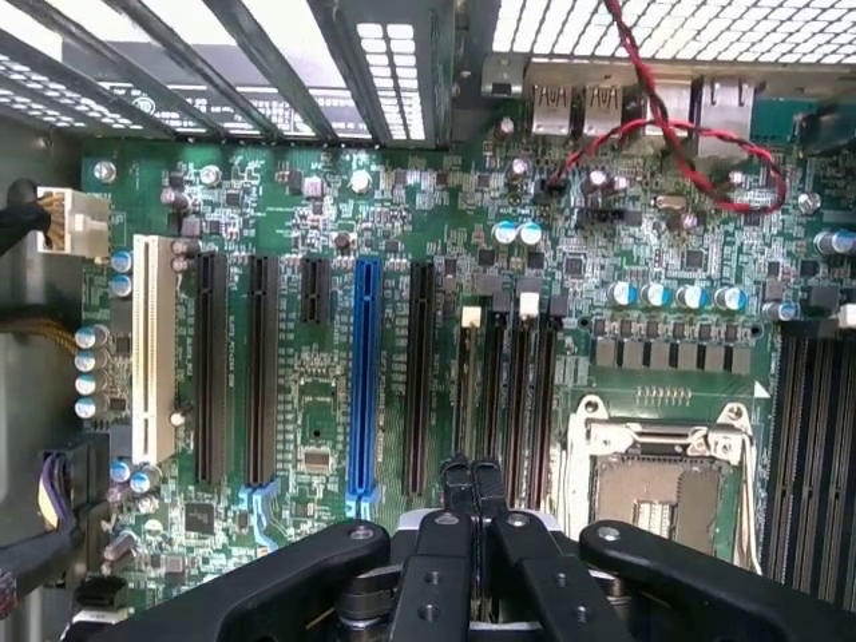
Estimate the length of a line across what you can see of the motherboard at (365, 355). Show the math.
Real span ≈ 27.0 cm
Edges: (82, 373), (780, 331)
Span in pixels = √((780 - 82)² + (373 - 331)²) = 699 px
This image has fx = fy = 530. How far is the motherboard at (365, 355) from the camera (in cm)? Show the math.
Distance = focal length × real span / span in pixels = 530 × 27.0 / 699 = 20.5 cm
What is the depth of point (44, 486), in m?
0.177
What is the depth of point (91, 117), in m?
0.176
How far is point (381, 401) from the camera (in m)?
0.207
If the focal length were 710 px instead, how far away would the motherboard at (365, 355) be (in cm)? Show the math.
Distance = focal length × real span / span in pixels = 710 × 27.0 / 699 = 27.4 cm
